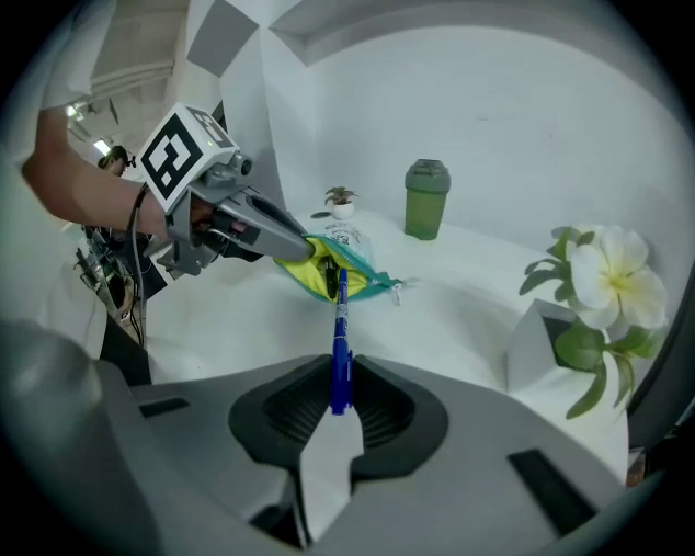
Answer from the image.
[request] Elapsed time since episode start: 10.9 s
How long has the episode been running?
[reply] The episode has been running for 10.9 s.
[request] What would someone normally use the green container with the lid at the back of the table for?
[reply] It's normally used for holding or mixing a drink.
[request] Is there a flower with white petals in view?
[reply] Yes, there's a white-petalled flower on the right side of the table.
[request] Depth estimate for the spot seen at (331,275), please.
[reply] 19.0 centimeters
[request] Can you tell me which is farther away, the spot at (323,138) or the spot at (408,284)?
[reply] the spot at (323,138)
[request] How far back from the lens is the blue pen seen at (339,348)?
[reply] 12.0 centimeters
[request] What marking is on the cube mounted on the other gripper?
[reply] Black and white square fiducial markers
